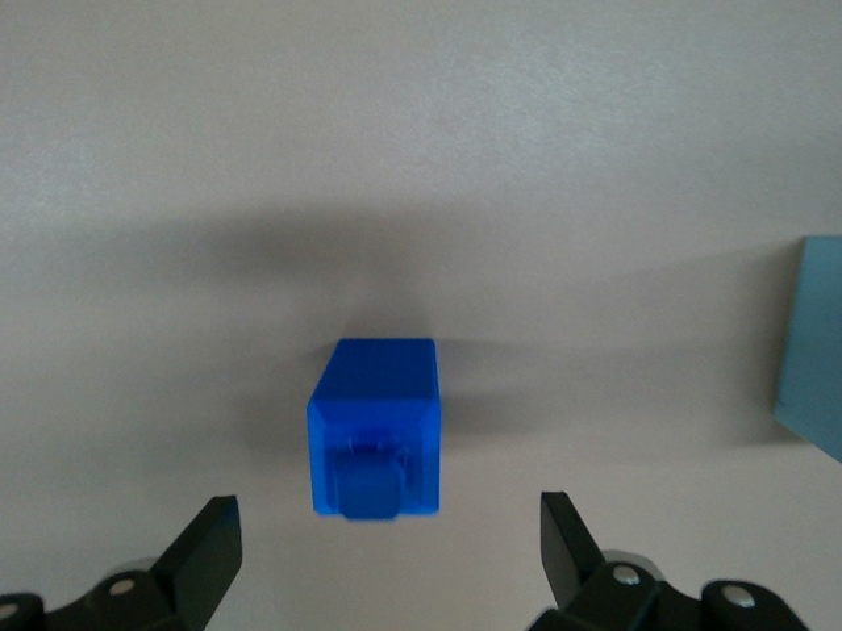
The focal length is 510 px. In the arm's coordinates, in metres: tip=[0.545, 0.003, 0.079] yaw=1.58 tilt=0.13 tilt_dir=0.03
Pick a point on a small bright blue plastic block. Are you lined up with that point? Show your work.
Small bright blue plastic block: pixel (375, 404)
Where the gripper would land: (398, 461)
Gap right in the image ≈ -0.007 m
Gap up in the image ≈ 0.017 m
Image right, in the arm's axes = (cos(yaw), sin(yaw)) = (cos(1.58), sin(1.58)) = (-0.009, 1.000)
Image up, in the arm's axes = (-sin(yaw), cos(yaw)) = (-1.000, -0.009)
Move = gap right × image right + gap up × image up = -0.007 × (-0.009, 1.000) + 0.017 × (-1.000, -0.009) = (-0.017, -0.007) m
Goal = tip + move = (0.545, 0.003) + (-0.017, -0.007) = (0.528, -0.004) m
Length of the move = √((-0.017)² + (-0.007)²) = 0.018 m
Lined up (within 0.02 m)? 0.018 < 0.02, so yes
